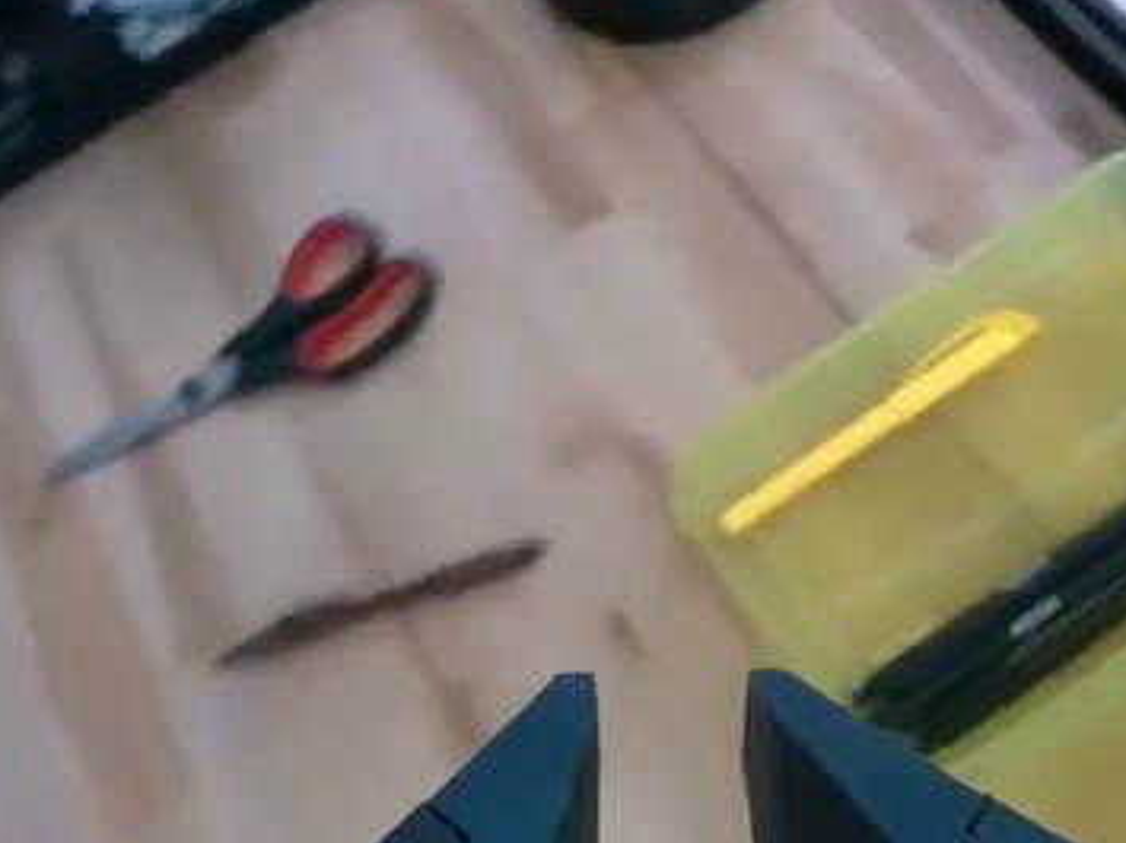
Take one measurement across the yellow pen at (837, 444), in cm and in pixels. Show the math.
Real size ≈ 13.9 cm
Opposite edges: (720, 527), (1025, 313)
Apparent size = sqrt((1025 - 720)^2 + (527 - 313)^2) = 373 px
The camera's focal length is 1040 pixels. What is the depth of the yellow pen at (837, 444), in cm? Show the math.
Depth = focal length * real size / apparent size = 1040 * 13.9 / 373 = 38.8 cm
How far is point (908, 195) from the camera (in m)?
0.42
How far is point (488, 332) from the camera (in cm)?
43.5
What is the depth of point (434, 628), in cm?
39.9
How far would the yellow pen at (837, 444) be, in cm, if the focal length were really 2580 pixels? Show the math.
Depth = focal length * real size / apparent size = 2580 * 13.9 / 373 = 96.1 cm
